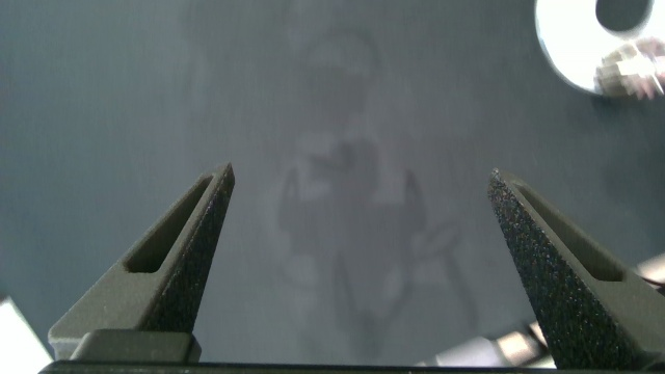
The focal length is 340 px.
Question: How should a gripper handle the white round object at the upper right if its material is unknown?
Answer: Grip it gently by its outer edge.

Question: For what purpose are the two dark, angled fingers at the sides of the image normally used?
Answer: Grasping and holding objects.

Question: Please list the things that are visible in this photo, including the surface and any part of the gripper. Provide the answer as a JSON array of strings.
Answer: ["two dark gripper fingers", "dark grey surface", "white round object with a dark centre", "blurry silvery and pinkish object", "blurry pale objects at the lower right", "white object at the lower left edge"]

Question: Depth estimate for the point seen at (x=629, y=71), please. Report lengths in millimetres.
Answer: around 251 millimetres

